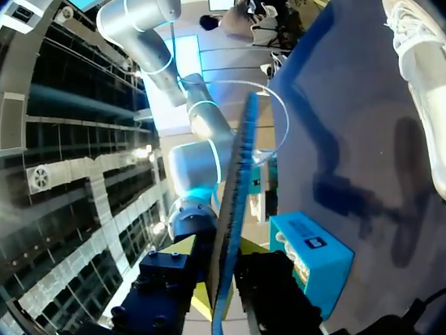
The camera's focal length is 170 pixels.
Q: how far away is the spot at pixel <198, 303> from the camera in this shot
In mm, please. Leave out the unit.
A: 107
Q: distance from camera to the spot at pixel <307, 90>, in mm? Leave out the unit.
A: 499
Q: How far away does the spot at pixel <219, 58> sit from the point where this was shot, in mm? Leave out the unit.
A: 1714
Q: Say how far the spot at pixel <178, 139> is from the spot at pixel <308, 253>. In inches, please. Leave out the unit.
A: 84.5
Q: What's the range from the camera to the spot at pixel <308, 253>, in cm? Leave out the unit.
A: 36.1
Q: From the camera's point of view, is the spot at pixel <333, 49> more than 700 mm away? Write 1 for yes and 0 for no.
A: 0
